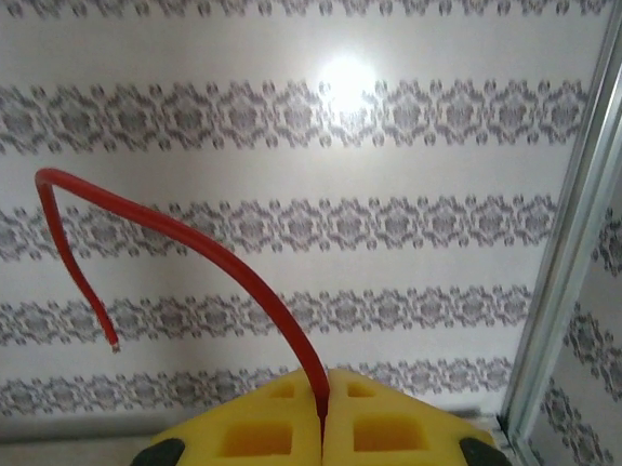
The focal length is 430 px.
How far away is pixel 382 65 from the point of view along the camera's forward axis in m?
0.44

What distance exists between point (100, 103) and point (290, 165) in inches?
8.31

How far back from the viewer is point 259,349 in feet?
2.00

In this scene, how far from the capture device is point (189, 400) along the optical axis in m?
0.65

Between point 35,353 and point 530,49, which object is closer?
point 530,49

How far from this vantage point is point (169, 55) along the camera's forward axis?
1.407 ft

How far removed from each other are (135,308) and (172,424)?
0.23 meters

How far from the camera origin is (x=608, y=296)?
488mm

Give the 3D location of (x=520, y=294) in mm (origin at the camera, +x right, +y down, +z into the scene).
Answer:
(291, 85, 585)

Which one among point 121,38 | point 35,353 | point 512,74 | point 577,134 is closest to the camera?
point 121,38

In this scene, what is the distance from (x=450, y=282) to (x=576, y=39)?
314 millimetres

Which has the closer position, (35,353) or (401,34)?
(401,34)

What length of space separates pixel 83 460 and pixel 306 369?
2.269 feet

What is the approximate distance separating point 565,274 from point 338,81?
1.232ft

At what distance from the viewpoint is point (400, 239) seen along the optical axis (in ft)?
1.76

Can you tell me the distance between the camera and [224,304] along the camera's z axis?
1.873 ft

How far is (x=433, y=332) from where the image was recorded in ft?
2.01

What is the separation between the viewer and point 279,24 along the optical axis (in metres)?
0.42

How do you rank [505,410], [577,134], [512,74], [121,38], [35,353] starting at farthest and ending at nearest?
[505,410]
[35,353]
[577,134]
[512,74]
[121,38]

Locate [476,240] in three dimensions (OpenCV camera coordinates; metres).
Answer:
(0.212, 0.010, 0.542)

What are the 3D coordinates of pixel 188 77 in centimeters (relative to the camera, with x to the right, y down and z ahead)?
(-12.6, -16.1, 43.9)

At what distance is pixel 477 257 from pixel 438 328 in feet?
0.40

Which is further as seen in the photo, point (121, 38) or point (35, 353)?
point (35, 353)
